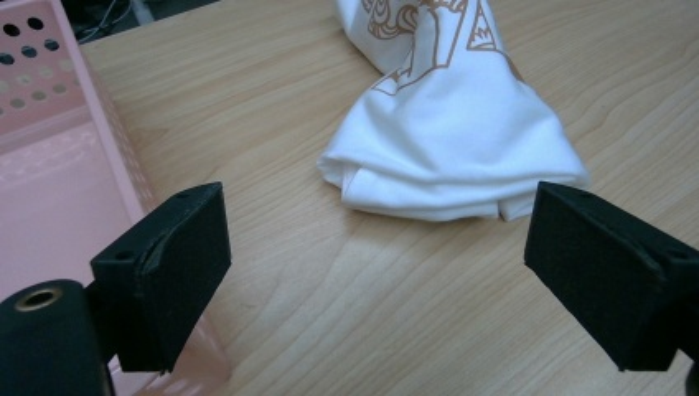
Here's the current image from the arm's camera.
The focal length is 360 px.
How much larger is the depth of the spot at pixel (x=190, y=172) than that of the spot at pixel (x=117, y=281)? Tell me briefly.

About 191 mm further away.

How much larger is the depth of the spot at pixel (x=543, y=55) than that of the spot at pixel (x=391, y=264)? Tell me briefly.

About 114 mm further away.

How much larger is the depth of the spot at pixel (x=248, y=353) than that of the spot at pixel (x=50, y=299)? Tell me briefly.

About 117 mm further away.

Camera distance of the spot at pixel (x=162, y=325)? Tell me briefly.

I'd say 67 mm.

